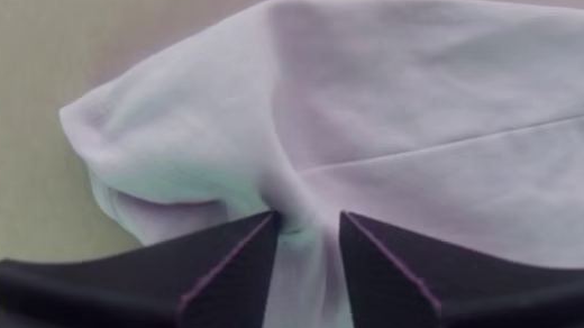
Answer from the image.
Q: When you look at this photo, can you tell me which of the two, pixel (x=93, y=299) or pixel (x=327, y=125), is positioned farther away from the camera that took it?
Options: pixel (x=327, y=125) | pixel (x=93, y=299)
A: pixel (x=327, y=125)
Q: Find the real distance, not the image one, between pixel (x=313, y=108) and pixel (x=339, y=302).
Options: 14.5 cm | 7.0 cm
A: 7.0 cm
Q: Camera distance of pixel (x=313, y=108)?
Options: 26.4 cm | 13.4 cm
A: 13.4 cm
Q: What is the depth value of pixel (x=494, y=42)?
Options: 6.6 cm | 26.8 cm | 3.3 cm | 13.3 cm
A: 13.3 cm
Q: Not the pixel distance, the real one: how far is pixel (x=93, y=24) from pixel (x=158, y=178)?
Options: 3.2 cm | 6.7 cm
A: 6.7 cm
